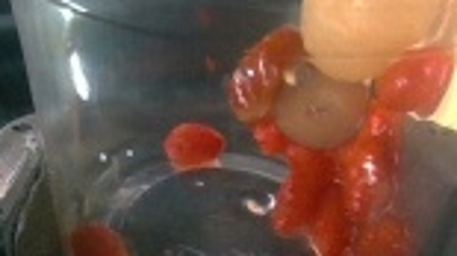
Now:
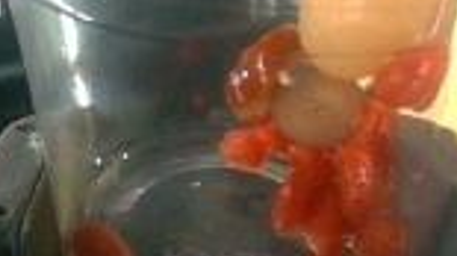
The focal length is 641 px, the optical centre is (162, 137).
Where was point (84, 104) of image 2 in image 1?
moved
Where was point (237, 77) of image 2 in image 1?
moved
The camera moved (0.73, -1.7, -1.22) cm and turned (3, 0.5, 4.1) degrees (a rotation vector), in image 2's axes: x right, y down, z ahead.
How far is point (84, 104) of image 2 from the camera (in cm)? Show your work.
In image 1: it moved, so can't triangulate
Estimated depth ≈ 7.4 cm
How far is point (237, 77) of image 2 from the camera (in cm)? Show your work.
In image 1: it moved, so can't triangulate
Estimated depth ≈ 6.8 cm
